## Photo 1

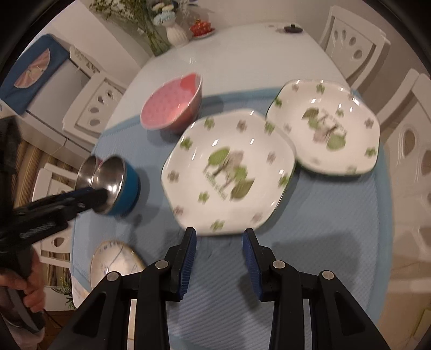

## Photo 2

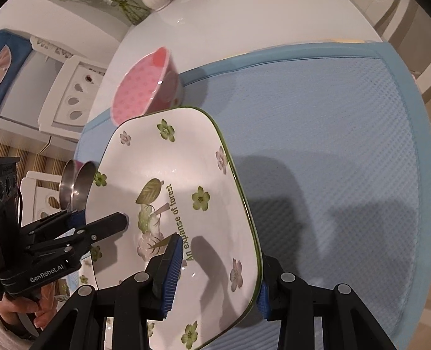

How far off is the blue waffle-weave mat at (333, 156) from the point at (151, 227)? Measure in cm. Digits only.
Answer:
17.9
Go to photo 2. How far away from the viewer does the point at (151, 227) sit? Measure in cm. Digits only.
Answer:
15.2
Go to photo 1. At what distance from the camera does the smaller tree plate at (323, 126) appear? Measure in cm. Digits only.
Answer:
20.7
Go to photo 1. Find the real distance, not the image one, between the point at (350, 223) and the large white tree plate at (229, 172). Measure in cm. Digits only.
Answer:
18.5
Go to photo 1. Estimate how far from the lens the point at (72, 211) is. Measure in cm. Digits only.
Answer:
12.7
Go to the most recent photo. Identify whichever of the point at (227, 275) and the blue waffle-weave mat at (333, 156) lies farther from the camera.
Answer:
blue waffle-weave mat at (333, 156)
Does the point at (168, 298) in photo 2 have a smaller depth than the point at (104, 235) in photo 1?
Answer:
yes
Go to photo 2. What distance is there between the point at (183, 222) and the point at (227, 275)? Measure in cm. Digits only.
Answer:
5.1
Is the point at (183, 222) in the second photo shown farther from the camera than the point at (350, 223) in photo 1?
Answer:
no
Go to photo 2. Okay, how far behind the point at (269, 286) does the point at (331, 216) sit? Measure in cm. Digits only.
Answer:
8.1
